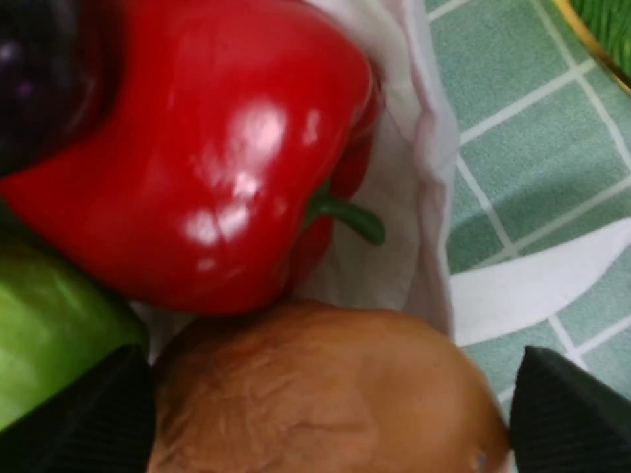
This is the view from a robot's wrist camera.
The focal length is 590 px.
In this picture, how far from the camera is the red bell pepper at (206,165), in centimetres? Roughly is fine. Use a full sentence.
Along the camera's viewing axis, the red bell pepper at (206,165) is 12 cm out.
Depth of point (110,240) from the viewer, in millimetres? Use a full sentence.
Seen from the camera, point (110,240) lies at a depth of 122 mm.
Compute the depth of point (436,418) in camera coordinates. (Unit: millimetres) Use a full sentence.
Point (436,418) has a depth from the camera of 108 mm.
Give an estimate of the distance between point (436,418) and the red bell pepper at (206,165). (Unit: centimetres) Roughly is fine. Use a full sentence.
Point (436,418) and the red bell pepper at (206,165) are 6 cm apart.
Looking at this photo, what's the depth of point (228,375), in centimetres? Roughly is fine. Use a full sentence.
Point (228,375) lies at roughly 12 cm from the camera.
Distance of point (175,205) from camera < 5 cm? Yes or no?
no
